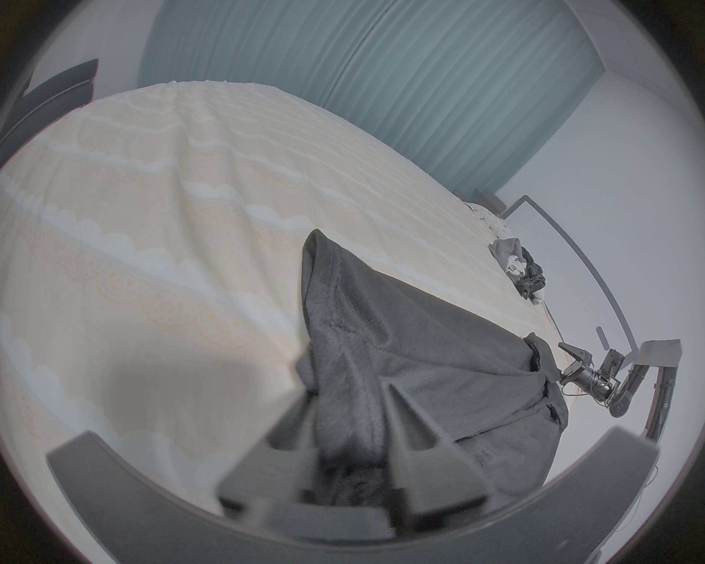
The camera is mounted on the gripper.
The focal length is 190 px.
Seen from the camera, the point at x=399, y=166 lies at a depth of 24.1 in.
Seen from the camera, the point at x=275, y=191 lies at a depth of 5.7 in.
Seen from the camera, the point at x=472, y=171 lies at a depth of 53.9 in.
